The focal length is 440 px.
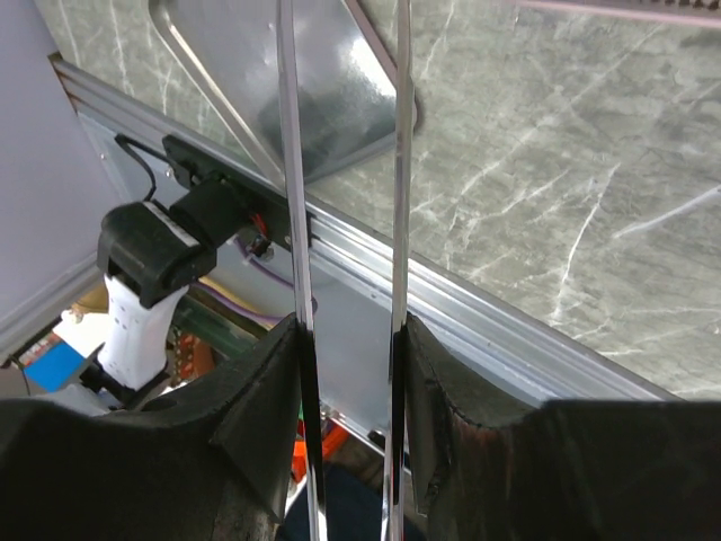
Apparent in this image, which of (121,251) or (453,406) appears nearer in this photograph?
(453,406)

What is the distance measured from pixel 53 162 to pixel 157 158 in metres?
0.183

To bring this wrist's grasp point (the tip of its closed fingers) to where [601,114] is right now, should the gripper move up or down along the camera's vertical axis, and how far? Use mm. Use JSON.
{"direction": "up", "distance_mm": 95}

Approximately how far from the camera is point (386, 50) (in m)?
0.263

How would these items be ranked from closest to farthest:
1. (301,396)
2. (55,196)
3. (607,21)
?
(301,396) < (607,21) < (55,196)

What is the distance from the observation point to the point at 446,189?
0.311 metres

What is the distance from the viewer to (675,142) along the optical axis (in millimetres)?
208

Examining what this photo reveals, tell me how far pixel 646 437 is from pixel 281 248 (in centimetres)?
49.3

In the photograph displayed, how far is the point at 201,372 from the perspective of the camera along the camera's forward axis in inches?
36.12

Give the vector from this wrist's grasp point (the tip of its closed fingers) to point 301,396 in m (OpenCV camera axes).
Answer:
(-0.014, 0.019, -0.021)

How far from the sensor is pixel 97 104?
53.4 cm

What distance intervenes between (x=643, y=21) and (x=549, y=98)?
0.052 meters

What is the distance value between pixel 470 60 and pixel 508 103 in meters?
0.031

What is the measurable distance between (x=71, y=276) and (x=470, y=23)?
0.716 meters

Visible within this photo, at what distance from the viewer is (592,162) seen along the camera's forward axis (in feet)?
0.781

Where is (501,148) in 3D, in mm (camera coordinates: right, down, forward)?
(79, -72, 263)

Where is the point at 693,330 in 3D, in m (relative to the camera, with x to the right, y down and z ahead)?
(0.200, 0.039, 0.270)

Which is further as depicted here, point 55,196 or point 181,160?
point 55,196

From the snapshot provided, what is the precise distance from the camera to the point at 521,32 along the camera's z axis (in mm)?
215

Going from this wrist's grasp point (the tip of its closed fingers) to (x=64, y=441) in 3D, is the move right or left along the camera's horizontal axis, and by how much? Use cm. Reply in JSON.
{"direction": "left", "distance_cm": 2.1}

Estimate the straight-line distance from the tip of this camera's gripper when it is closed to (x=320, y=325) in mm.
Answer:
449

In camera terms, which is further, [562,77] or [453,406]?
[562,77]

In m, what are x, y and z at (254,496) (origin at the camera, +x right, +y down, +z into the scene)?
(-0.022, 0.044, 0.084)

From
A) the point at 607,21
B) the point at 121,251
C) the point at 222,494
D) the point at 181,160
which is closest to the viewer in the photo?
the point at 222,494

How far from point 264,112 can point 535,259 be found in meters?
0.246

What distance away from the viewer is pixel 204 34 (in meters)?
0.346

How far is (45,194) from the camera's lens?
0.603 metres
